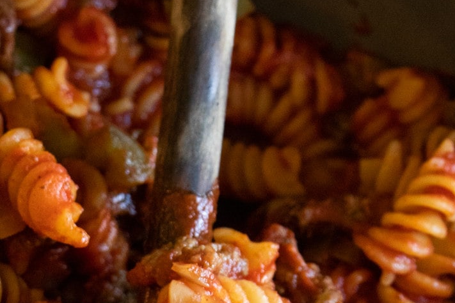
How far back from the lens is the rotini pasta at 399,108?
Roughly 36.9 centimeters from the viewpoint.
